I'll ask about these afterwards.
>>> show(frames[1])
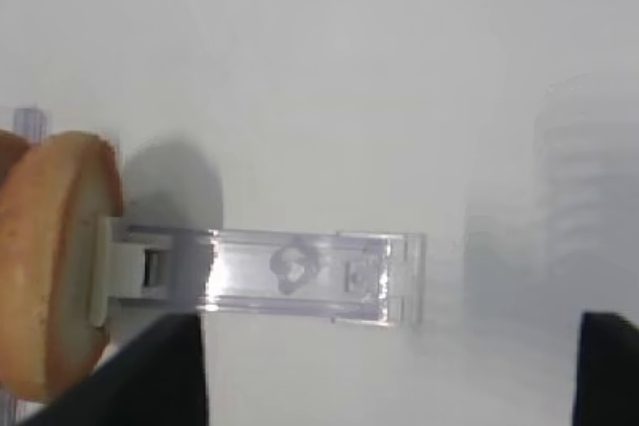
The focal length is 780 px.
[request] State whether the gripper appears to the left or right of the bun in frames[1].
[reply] Right
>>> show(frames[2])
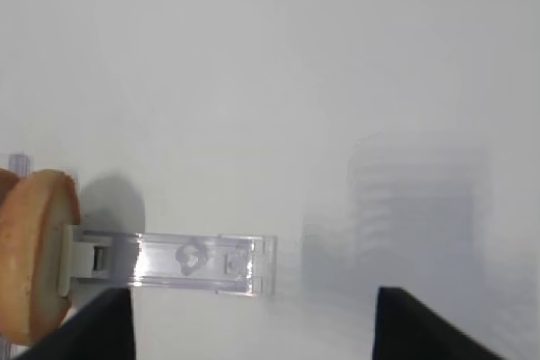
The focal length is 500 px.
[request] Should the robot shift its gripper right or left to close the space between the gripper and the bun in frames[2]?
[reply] Left
